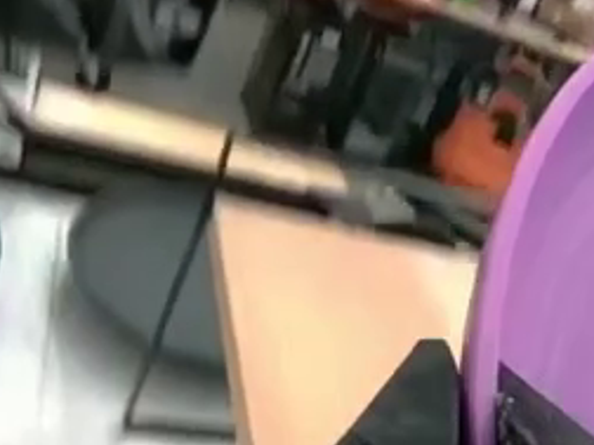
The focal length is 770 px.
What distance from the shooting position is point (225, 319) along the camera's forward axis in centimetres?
28.0

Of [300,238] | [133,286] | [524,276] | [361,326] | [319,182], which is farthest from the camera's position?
[319,182]

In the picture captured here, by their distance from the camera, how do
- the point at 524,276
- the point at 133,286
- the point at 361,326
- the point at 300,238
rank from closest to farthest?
the point at 524,276 → the point at 361,326 → the point at 300,238 → the point at 133,286

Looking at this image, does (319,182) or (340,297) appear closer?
(340,297)

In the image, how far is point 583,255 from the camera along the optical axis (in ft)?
0.45

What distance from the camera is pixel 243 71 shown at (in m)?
3.24

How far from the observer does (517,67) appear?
3004mm

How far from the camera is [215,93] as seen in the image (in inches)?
116.42

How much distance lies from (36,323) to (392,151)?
2.62 metres

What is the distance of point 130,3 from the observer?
1.231 feet

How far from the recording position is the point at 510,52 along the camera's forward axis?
3.00 meters

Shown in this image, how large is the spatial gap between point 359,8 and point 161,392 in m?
2.63

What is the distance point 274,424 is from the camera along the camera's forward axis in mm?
232

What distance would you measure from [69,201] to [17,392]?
189mm

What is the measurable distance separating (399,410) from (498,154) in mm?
2832

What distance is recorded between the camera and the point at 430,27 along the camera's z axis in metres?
2.94

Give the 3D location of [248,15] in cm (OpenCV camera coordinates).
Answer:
(-21.9, -100.1, 373.0)

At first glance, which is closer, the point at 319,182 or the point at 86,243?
the point at 86,243

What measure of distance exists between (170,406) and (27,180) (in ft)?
0.72

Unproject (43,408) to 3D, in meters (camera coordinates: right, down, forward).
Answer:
(-0.126, 0.094, 0.397)

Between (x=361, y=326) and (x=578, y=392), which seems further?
(x=361, y=326)

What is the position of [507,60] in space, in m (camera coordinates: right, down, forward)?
(0.849, -0.650, 2.975)
